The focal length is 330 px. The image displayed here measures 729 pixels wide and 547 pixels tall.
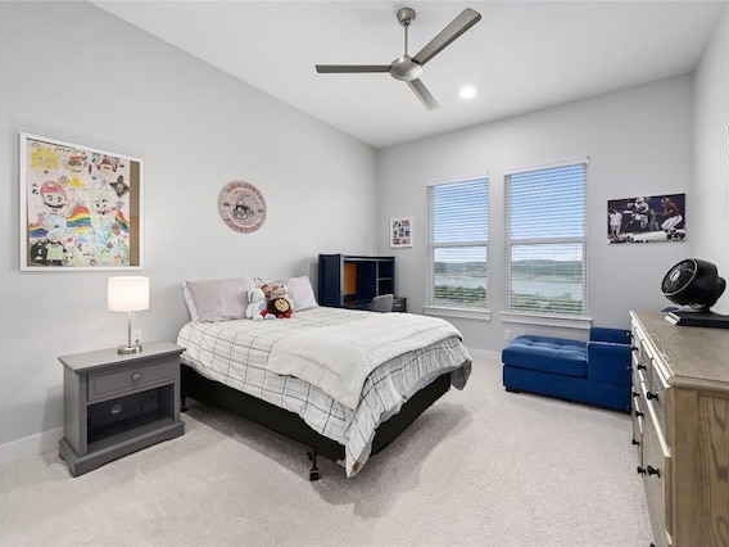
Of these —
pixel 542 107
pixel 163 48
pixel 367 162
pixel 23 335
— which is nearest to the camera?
pixel 23 335

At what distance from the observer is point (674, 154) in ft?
10.3

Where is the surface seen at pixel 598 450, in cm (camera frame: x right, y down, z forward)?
(159, 119, 215)

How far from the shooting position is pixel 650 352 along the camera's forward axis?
1.25 metres

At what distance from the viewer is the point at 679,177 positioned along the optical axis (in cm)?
312

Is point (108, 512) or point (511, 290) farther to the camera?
point (511, 290)

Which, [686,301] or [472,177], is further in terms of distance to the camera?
[472,177]

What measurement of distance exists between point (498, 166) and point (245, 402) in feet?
12.8

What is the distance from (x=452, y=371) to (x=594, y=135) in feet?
10.1

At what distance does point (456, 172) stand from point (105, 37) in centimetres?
381

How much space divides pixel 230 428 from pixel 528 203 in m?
3.98

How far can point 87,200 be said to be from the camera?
8.41 ft

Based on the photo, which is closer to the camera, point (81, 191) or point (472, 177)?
point (81, 191)

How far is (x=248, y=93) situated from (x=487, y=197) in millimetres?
3101

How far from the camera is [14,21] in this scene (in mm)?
2253

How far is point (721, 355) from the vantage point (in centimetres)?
106

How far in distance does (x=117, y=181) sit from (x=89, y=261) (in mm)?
653

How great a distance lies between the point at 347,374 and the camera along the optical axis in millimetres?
1828

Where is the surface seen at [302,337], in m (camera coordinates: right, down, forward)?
(-0.40, 0.42, 2.21)

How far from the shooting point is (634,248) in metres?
3.36

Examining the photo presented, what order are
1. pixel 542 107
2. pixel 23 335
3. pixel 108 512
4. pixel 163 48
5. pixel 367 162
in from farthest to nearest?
pixel 367 162
pixel 542 107
pixel 163 48
pixel 23 335
pixel 108 512

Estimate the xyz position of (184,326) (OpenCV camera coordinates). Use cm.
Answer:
(-157, 47, 299)

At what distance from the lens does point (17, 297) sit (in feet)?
7.48
